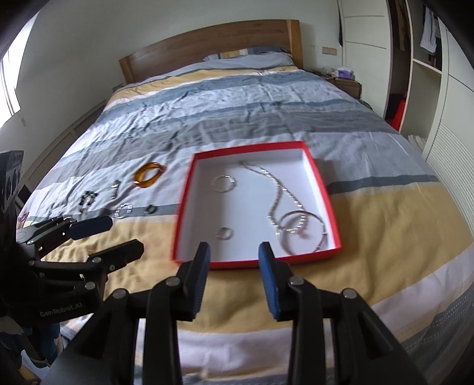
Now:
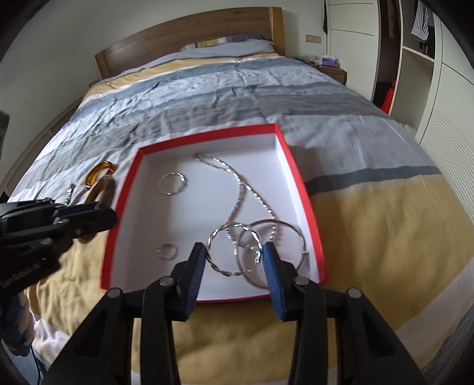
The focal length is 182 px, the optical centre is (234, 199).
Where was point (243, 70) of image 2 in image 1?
[267, 85]
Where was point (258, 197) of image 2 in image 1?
[291, 195]
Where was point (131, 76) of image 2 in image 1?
[157, 83]
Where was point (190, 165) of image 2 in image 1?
[236, 170]
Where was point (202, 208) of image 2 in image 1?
[250, 202]
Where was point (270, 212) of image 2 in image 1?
[300, 206]
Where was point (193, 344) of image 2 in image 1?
[246, 300]
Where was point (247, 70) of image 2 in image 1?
[271, 85]
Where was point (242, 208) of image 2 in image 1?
[280, 203]
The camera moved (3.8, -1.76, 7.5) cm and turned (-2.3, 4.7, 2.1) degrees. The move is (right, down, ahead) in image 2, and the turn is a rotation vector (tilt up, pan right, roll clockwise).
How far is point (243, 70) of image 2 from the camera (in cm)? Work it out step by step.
Same point in image 1: (267, 85)
Lens distortion: too large to triangulate
Depth by eye ≈ 67.2 cm
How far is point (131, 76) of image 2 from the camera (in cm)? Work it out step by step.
Same point in image 1: (157, 83)
Lens distortion: too large to triangulate
Depth by eye ≈ 101.1 cm
